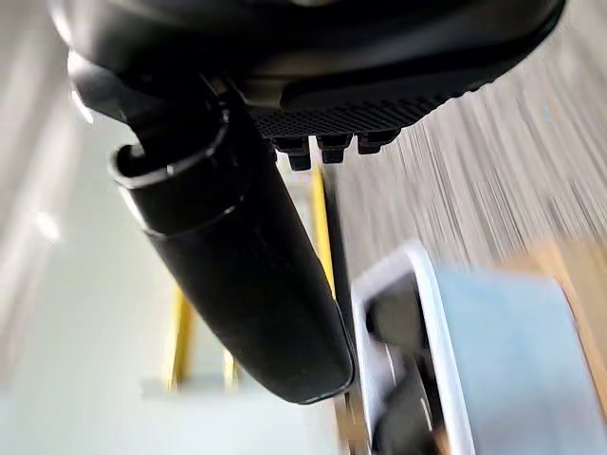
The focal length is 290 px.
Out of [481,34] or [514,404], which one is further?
[514,404]

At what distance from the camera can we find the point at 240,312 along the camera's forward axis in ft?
0.211

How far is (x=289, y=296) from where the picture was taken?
0.215ft

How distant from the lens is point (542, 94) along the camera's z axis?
729 millimetres

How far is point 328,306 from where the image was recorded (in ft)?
0.248

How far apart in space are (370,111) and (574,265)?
69.2 centimetres

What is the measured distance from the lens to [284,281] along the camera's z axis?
0.208 ft

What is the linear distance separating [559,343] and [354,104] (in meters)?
0.632

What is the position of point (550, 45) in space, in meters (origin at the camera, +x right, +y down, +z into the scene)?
(0.623, -0.472, 0.703)

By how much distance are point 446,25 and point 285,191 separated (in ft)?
0.129

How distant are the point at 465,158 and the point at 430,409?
82.3cm

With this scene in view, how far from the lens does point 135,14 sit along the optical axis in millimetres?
41

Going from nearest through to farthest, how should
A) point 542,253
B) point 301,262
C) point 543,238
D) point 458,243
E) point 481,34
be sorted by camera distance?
point 481,34 → point 301,262 → point 542,253 → point 543,238 → point 458,243

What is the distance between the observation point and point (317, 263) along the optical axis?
72mm

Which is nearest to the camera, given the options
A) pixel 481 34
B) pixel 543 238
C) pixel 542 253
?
pixel 481 34

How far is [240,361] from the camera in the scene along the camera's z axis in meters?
0.077

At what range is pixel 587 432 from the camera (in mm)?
429

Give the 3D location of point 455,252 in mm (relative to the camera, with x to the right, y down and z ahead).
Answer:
(558, 62, 1033)

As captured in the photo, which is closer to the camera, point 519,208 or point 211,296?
point 211,296

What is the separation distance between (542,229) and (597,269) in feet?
0.688

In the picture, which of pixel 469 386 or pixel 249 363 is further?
pixel 469 386

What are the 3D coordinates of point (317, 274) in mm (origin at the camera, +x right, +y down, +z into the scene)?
(4, 10, 71)

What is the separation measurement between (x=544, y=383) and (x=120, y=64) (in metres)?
0.628
